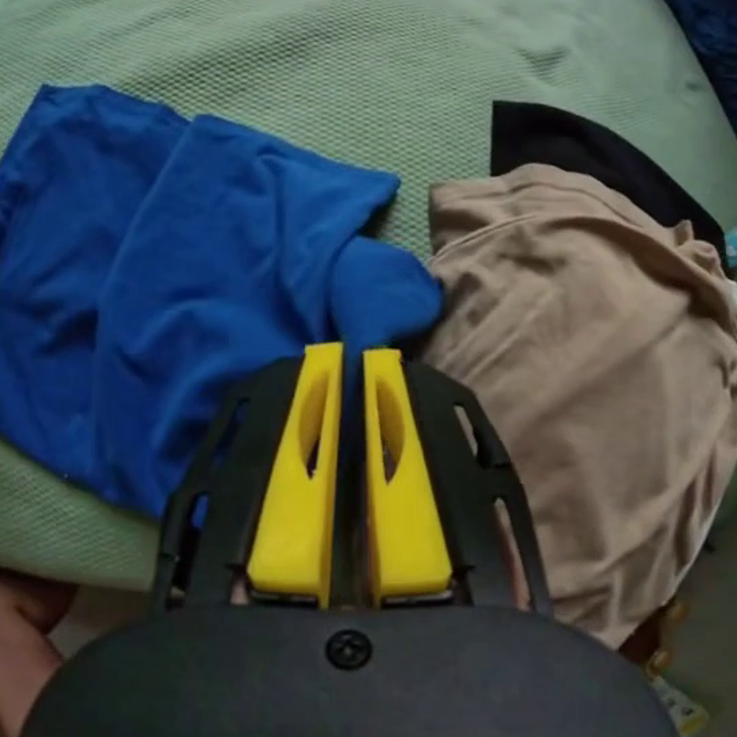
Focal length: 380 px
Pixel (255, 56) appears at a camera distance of 348 mm.
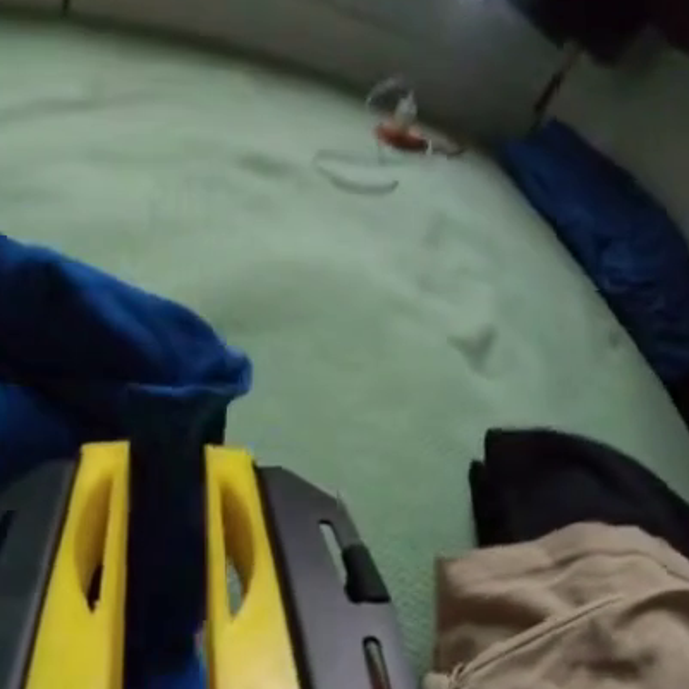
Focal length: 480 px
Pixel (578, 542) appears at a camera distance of 274 mm.
